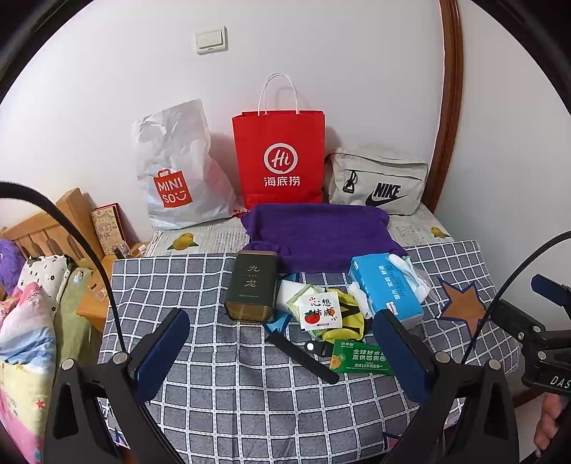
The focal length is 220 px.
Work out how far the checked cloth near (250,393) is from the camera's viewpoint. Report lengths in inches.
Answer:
10.4 in
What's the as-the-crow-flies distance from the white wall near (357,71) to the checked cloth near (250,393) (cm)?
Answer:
82.3 cm
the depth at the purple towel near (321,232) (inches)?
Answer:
21.4 in
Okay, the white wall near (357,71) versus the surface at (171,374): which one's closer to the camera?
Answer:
the surface at (171,374)
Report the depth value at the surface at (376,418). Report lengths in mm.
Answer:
227 mm
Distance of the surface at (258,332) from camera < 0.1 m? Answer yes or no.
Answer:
no
